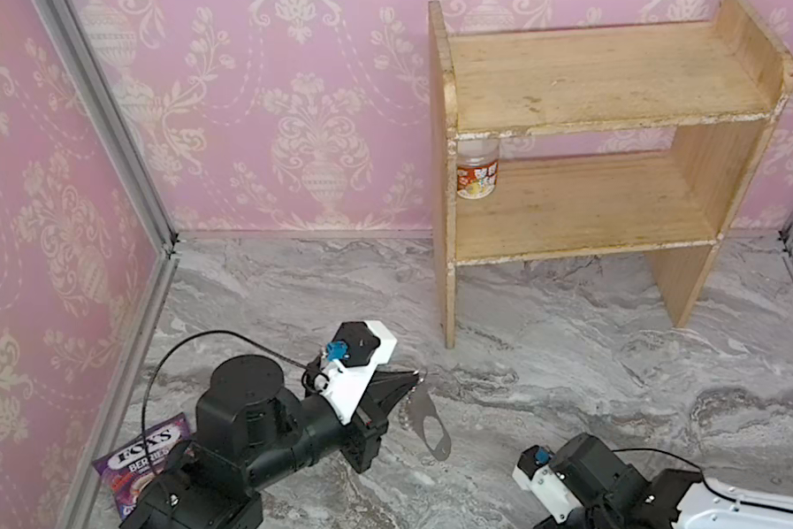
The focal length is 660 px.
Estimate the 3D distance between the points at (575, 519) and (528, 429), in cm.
22.9
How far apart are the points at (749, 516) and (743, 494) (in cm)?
2.6
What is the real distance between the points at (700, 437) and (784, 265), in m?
0.427
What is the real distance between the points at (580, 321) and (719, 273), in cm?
28.2
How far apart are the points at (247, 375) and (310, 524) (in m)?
0.435
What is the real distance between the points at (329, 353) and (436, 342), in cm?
53.6
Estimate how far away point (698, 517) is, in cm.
59.0
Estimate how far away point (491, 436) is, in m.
0.972
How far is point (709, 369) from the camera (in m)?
1.047
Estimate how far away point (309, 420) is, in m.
0.591
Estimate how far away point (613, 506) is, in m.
0.677
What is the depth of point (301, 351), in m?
1.074
